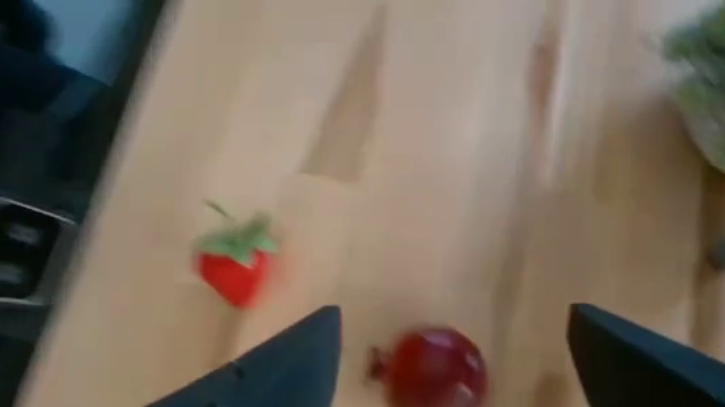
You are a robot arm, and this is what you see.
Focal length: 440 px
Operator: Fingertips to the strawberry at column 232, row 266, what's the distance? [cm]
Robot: 12.9 cm
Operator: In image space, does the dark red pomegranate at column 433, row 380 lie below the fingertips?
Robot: yes
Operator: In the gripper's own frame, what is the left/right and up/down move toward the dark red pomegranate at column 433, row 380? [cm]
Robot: 0.6 cm to the left, then 5.8 cm down
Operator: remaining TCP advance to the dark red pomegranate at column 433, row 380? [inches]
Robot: 2.0 in
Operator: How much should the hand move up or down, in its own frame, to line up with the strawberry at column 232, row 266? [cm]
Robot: 2.2 cm down
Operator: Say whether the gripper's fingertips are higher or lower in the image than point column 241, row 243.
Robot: lower
